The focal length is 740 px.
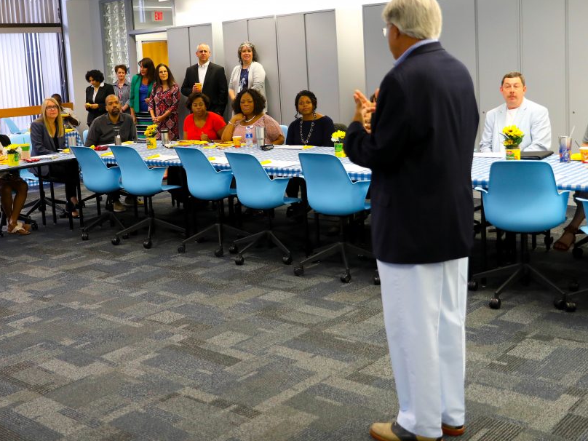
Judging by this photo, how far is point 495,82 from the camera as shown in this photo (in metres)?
8.14

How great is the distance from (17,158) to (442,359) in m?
5.71

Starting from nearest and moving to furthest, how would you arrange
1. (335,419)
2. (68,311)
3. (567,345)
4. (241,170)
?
(335,419) < (567,345) < (68,311) < (241,170)

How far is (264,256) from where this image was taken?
20.0 ft

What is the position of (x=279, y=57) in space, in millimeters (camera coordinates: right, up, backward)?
(-193, 2207, -10071)

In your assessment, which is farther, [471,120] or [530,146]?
[530,146]

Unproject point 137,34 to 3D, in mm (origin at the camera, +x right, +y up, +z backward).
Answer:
(-2627, 3130, -12399)

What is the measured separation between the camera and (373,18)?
8862 millimetres

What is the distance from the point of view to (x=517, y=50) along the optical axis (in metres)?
7.92

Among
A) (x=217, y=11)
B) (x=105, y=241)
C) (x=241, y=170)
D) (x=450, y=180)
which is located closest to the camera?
(x=450, y=180)

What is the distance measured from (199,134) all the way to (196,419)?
196 inches

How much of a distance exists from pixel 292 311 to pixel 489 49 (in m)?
4.69

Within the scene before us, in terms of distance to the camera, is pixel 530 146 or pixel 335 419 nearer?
pixel 335 419

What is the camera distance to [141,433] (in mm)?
3135

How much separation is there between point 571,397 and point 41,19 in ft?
39.1

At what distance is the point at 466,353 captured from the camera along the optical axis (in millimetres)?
3887

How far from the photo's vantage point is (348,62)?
973cm

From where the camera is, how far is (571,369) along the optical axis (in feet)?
12.0

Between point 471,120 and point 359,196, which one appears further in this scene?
point 359,196

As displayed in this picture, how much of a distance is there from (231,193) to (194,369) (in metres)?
2.62

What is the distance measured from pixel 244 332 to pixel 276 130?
3454 mm

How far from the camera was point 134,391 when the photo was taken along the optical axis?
3.56 meters

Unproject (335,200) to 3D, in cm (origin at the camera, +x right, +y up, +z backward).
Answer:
(30, 14, -534)
